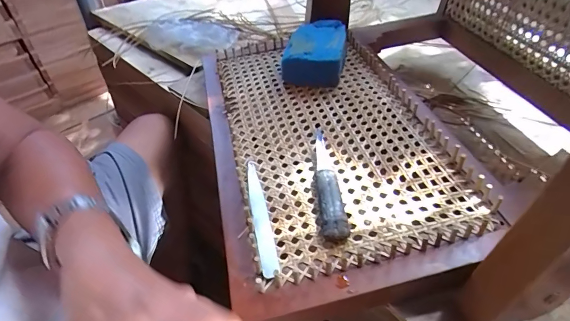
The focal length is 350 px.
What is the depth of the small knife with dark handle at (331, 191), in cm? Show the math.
Endpoints: (319, 128), (334, 241)
Actual size ≈ 12.8 cm
Apparent size = sqrt((334 - 319)^2 + (241 - 128)^2) = 114 px
Distance from the camera = focal length * actual size / apparent size = 350 * 12.8 / 114 = 39.3 cm
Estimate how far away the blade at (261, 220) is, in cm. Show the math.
Endpoints: (250, 161), (272, 278)
Actual size ≈ 12.7 cm
Apparent size = sqrt((272 - 250)^2 + (278 - 161)^2) = 119 px
Distance from the camera = focal length * actual size / apparent size = 350 * 12.7 / 119 = 37.4 cm
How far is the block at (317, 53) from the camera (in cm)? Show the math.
Endpoints: (319, 20), (319, 87)
Actual size ≈ 10.9 cm
Apparent size = 87 - 20 = 67 px
Distance from the camera = focal length * actual size / apparent size = 350 * 10.9 / 67 = 56.9 cm
